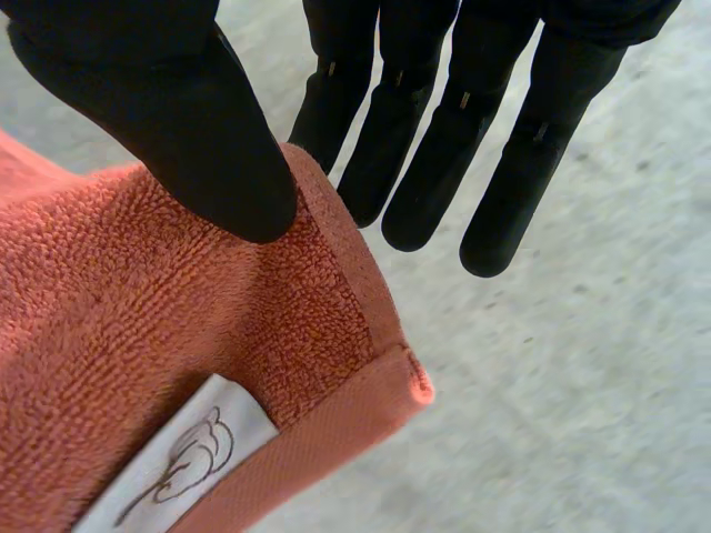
the surface at (678,37) distance to camera: 0.496 m.
the surface at (306,58) depth from viewpoint: 0.538 m.
the surface at (587,442) camera depth: 0.430 m.
lens-to-surface at (360,470) distance: 0.448 m.
Euclidean the surface at (668,300)–the surface at (306,58): 0.489 m.
estimated 3D distance, the surface at (360,470) to the surface at (463,368): 0.150 m.
the surface at (463,368) camera distance: 0.455 m.
dist the surface at (587,442) to the surface at (678,37): 0.463 m.
